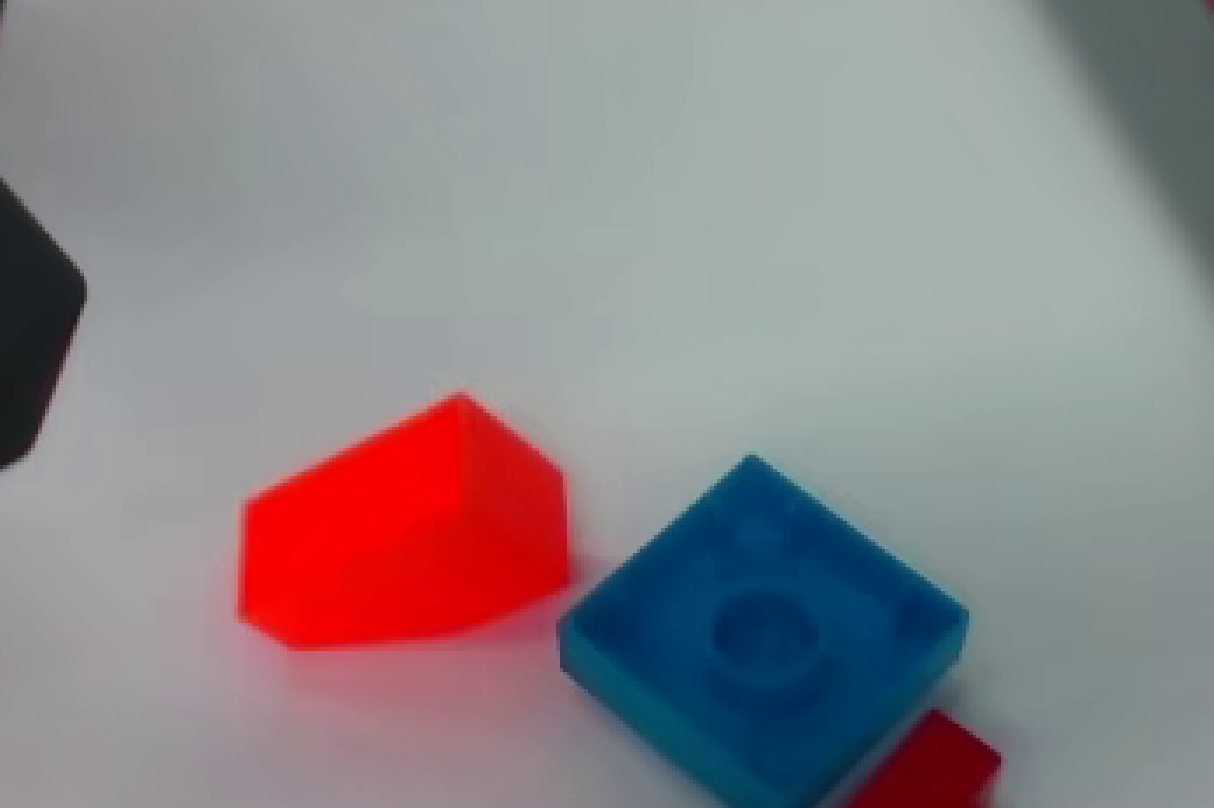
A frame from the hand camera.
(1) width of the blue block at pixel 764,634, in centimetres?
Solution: 3.4
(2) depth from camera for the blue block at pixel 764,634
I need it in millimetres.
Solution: 229
